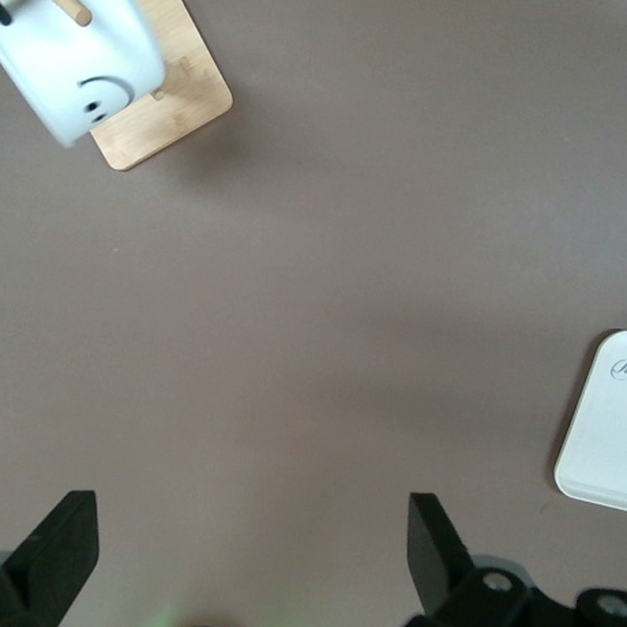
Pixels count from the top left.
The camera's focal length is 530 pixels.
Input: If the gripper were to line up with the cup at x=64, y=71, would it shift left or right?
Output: Left
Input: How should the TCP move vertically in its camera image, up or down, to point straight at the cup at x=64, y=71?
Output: Up
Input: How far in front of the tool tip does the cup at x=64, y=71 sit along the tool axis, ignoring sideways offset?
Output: Roughly 17.1 cm
